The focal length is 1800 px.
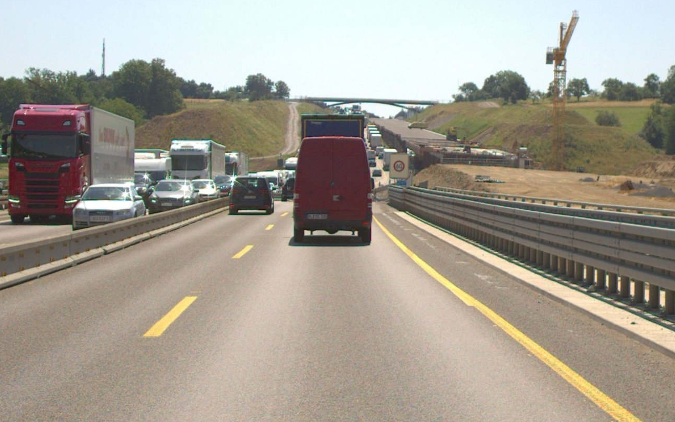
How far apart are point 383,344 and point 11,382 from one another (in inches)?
179

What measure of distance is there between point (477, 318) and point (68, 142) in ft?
144

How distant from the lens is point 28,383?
44.4ft

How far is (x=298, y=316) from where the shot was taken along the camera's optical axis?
67.2 ft

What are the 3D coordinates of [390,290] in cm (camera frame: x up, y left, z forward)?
(-112, -76, 2575)

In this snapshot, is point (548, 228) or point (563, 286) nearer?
point (563, 286)

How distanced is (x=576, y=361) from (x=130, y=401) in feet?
15.5

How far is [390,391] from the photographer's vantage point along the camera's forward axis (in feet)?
43.5

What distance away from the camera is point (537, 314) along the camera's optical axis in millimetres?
21256

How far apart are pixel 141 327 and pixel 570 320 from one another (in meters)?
4.90

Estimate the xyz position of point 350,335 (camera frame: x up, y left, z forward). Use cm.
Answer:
(-124, -13, 1807)

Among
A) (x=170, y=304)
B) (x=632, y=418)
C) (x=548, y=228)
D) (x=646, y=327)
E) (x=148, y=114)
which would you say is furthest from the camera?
(x=148, y=114)

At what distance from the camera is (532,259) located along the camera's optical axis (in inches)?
1336

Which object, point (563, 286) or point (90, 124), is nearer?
point (563, 286)

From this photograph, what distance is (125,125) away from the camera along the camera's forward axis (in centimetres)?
6728

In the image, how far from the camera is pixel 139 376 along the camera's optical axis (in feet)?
46.7

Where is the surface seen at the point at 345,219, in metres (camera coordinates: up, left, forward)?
(-0.21, -0.20, 43.49)

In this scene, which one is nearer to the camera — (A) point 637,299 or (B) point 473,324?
(B) point 473,324

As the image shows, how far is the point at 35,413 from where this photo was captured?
39.1 ft

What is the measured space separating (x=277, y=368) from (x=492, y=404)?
2818 millimetres

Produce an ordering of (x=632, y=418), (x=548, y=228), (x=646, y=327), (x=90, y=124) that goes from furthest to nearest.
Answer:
(x=90, y=124)
(x=548, y=228)
(x=646, y=327)
(x=632, y=418)

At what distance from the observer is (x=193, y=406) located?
1224 cm

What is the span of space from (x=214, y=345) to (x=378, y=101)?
5611 cm
